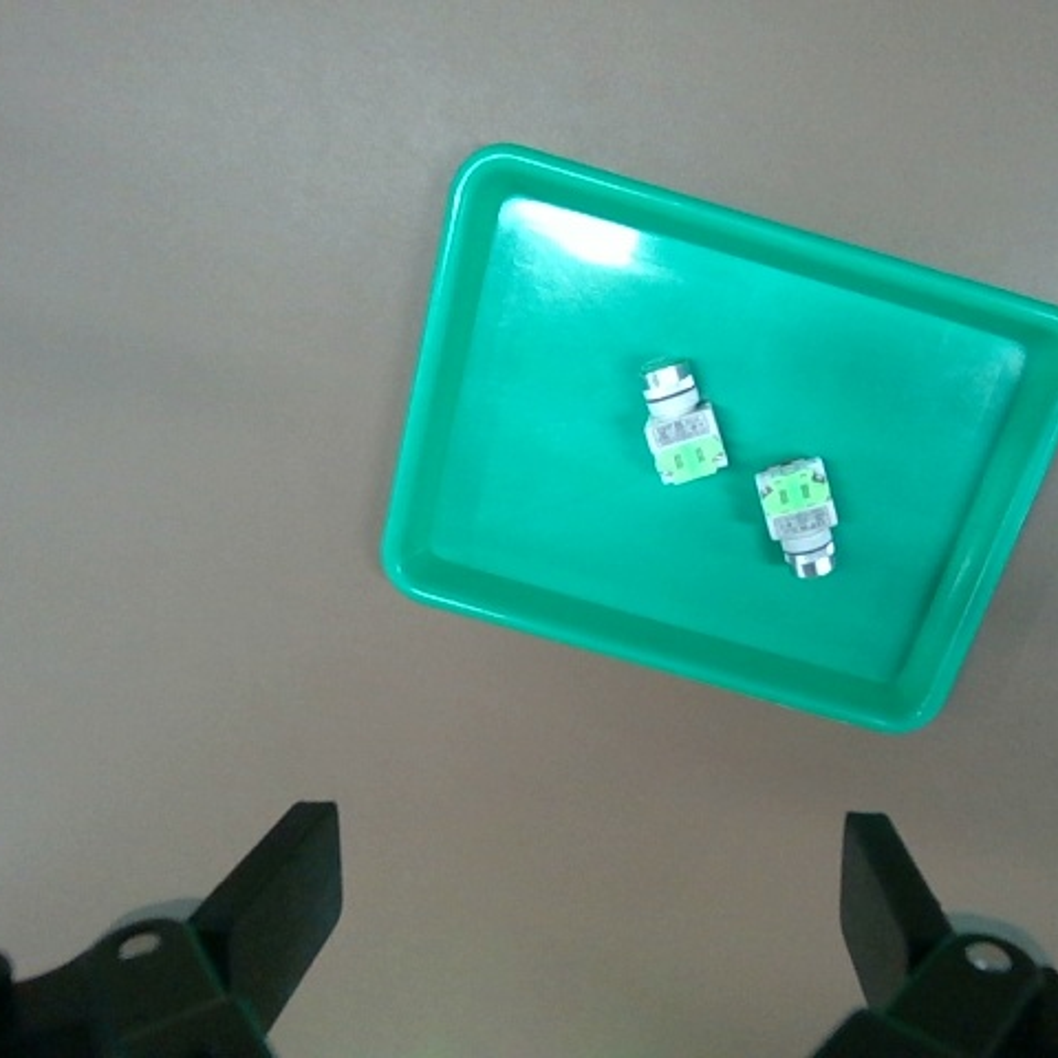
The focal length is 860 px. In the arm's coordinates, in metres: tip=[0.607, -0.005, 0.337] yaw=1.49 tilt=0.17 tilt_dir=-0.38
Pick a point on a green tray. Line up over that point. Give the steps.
Green tray: pixel (931, 384)
Spot straight below the gripper: (658, 495)
Offset right in the image ≈ 0.151 m
Offset up in the image ≈ 0.061 m
Image right, in the arm's axes = (cos(yaw), sin(yaw)) = (cos(1.49), sin(1.49)) = (0.081, 0.997)
Image up, in the arm's axes = (-sin(yaw), cos(yaw)) = (-0.997, 0.081)
Move = offset right · image right + offset up · image up = 0.151 · (0.081, 0.997) + 0.061 · (-0.997, 0.081) = (-0.049, 0.155) m
Target = tip + move = (0.607, -0.005) + (-0.049, 0.155) = (0.558, 0.150) m
Distance to move = √((-0.049)² + 0.155²) = 0.163 m
Already lined up (within 0.02 m)? 0.163 ≥ 0.02, so no
